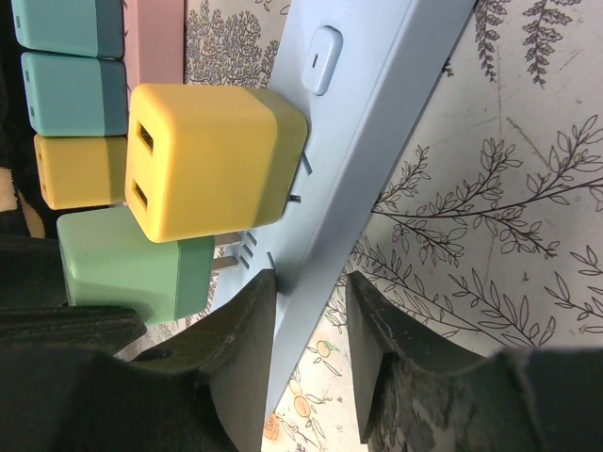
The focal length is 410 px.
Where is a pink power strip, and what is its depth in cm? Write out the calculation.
Pixel: (153, 42)
Edge pixels: (124, 50), (183, 50)
Size in pixels = 183 - 124 = 59 px
Real size ≈ 3.0 cm
Depth = focal length × real size / size in pixels = 410 × 3.0 / 59 = 20.8 cm
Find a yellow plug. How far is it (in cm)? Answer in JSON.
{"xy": [217, 137], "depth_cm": 10.3}
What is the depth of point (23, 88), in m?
0.327
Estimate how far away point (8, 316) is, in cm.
11.0
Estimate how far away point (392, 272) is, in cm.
14.6
